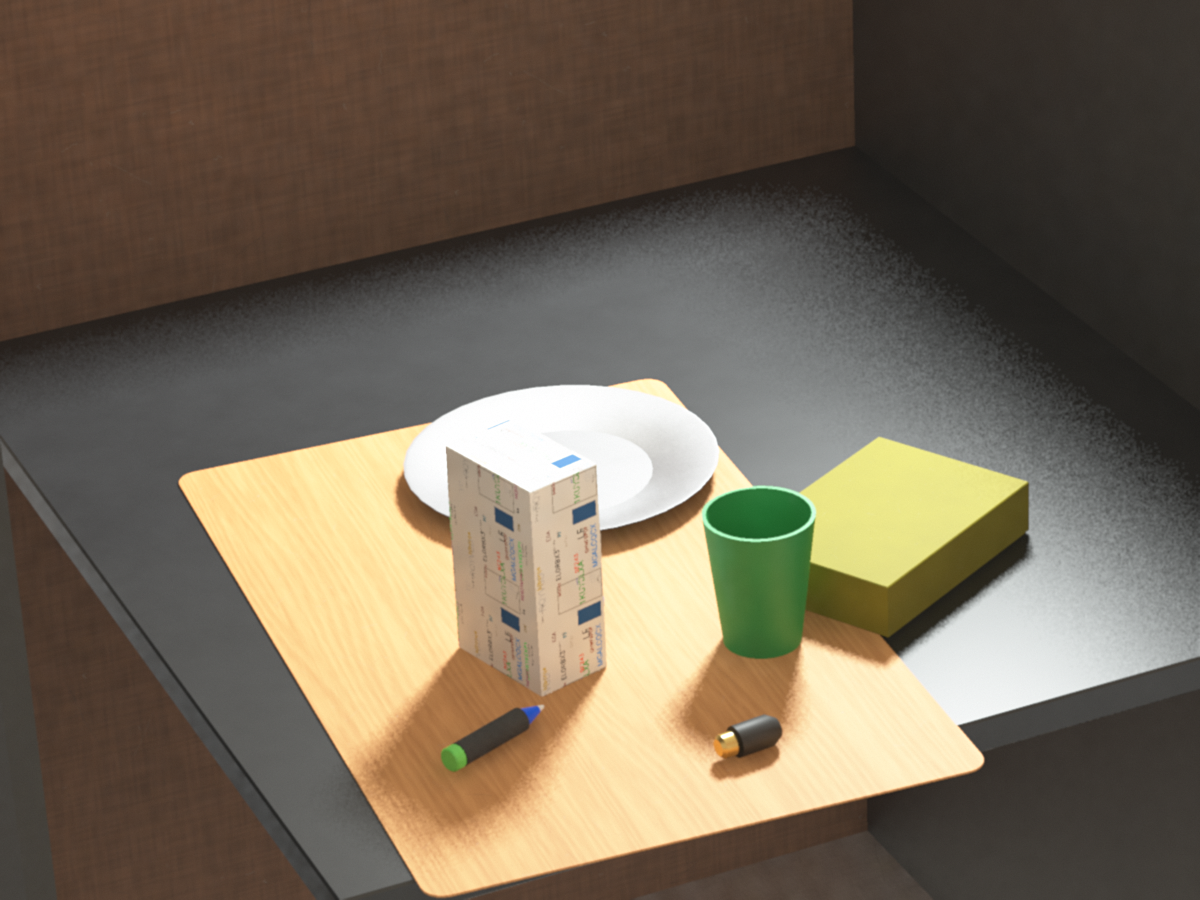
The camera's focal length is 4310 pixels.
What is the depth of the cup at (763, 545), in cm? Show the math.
Physical span ≈ 12.5 cm
Edge pixels: (754, 486), (782, 655)
Span in pixels = sqrt((782 - 754)^2 + (655 - 486)^2) = 171 px
Depth = focal length * physical span / span in pixels = 4310 * 12.5 / 171 = 315.1 cm
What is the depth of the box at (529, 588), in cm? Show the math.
Physical span ≈ 19.6 cm
Edge pixels: (518, 422), (537, 693)
Span in pixels = sqrt((537 - 518)^2 + (693 - 422)^2) = 272 px
Depth = focal length * physical span / span in pixels = 4310 * 19.6 / 272 = 310.6 cm
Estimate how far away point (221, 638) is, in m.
3.209
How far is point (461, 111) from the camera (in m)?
3.765
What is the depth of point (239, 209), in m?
3.714
